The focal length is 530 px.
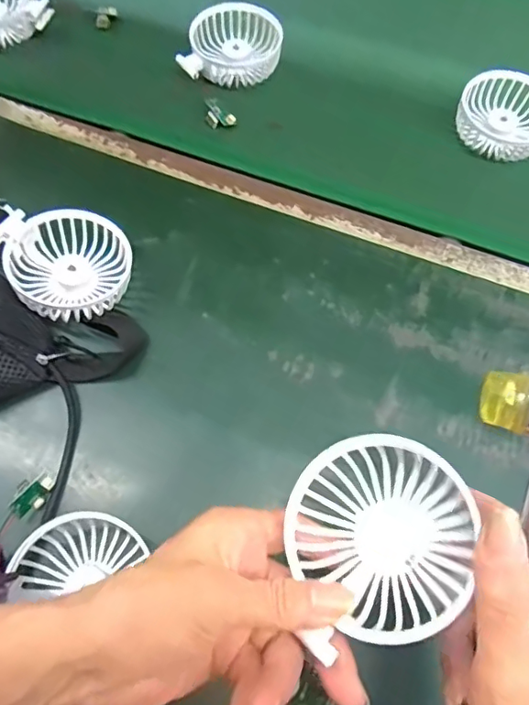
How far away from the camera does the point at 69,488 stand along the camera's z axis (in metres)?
0.368

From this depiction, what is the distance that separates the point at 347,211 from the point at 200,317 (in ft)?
0.530

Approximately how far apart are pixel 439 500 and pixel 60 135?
17.65 inches

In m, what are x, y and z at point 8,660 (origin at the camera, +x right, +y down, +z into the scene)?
(-0.108, 0.130, 0.225)

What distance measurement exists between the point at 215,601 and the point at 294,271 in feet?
0.913

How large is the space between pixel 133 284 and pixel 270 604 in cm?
27.4

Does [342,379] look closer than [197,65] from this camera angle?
Yes

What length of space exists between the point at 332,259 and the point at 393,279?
0.053 metres

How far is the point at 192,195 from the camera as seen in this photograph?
1.516 ft

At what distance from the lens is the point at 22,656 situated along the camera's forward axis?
0.224m

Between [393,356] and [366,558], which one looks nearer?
[366,558]

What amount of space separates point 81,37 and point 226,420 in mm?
432

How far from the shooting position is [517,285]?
1.445 feet

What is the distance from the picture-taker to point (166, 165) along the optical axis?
1.571 ft

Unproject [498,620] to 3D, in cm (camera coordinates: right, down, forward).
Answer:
(9.2, 10.5, 21.0)

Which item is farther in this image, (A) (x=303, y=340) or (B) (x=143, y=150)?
(B) (x=143, y=150)

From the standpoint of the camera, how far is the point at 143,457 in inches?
15.01

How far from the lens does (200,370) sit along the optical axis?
40.2 cm

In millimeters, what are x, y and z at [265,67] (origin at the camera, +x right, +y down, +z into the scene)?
(1, -281, 527)

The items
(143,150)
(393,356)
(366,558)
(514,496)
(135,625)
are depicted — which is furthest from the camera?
(143,150)

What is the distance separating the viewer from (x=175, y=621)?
0.214 m

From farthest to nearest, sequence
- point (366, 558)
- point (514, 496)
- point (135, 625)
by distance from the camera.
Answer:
point (514, 496), point (366, 558), point (135, 625)

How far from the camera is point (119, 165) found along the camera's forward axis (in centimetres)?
47.4
